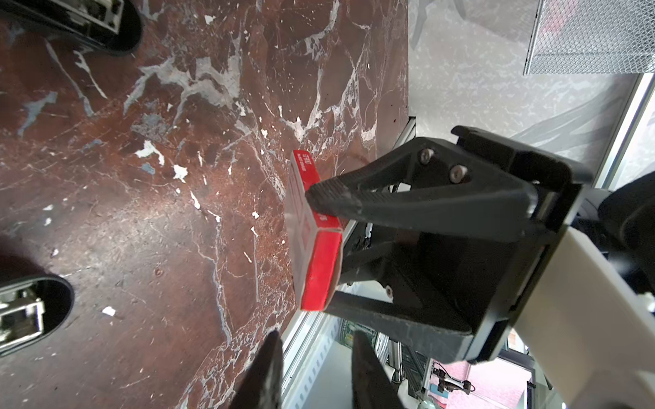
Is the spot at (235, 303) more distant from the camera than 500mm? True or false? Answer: false
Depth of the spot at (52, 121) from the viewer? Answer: 119mm
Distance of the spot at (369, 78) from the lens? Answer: 409mm
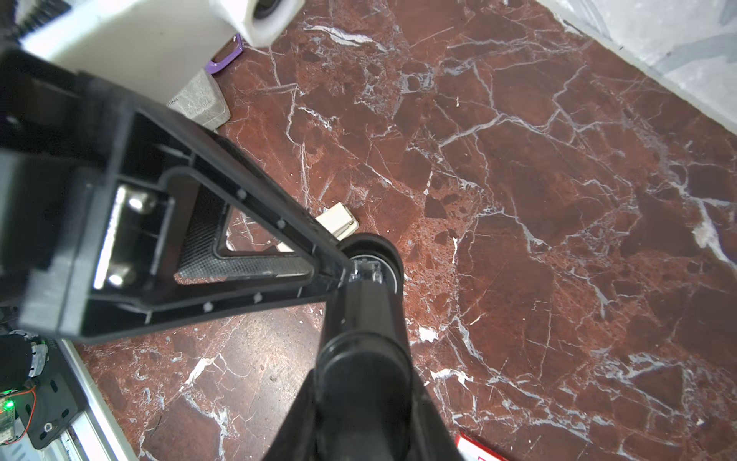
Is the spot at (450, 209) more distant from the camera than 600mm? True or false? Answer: false
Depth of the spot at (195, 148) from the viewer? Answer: 75mm
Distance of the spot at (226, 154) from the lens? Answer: 86mm
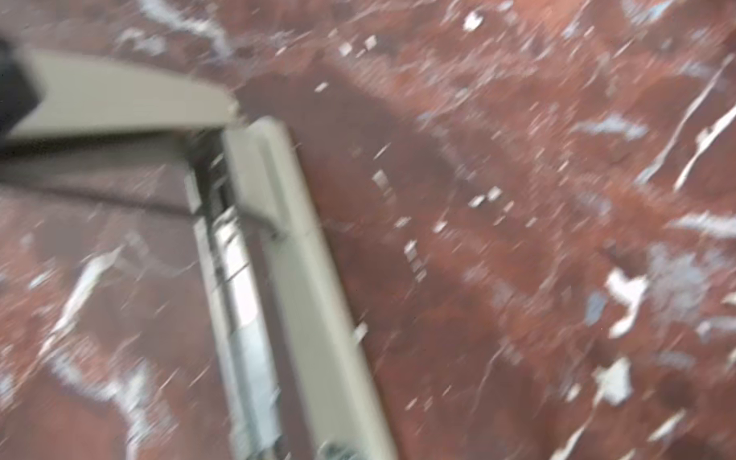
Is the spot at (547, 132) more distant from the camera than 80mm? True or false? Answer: true
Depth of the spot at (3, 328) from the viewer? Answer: 280mm
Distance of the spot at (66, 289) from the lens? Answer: 266mm
